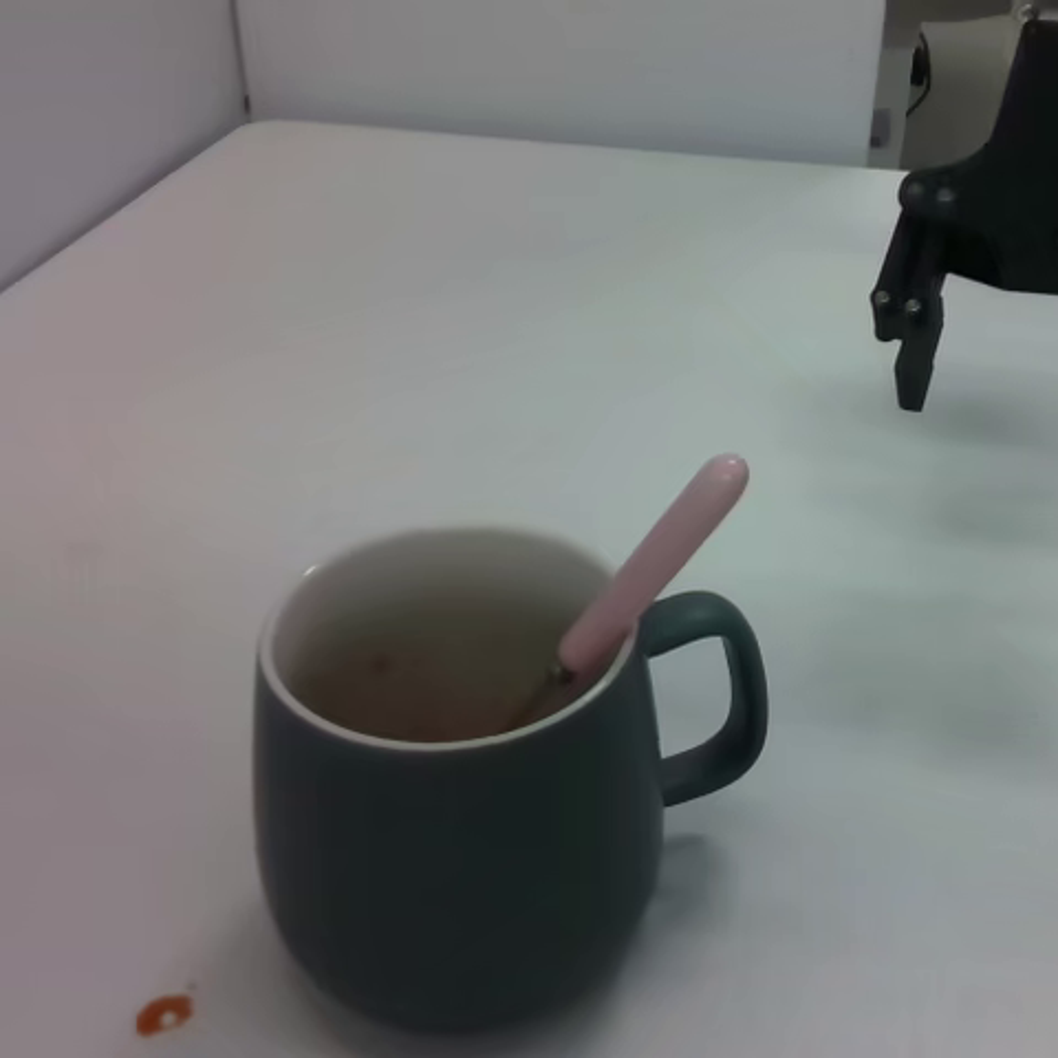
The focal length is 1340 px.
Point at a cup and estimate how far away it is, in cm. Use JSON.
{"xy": [474, 818], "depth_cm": 25.7}
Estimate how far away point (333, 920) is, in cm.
27.4
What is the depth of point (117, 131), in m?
0.698
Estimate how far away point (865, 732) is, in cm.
38.3
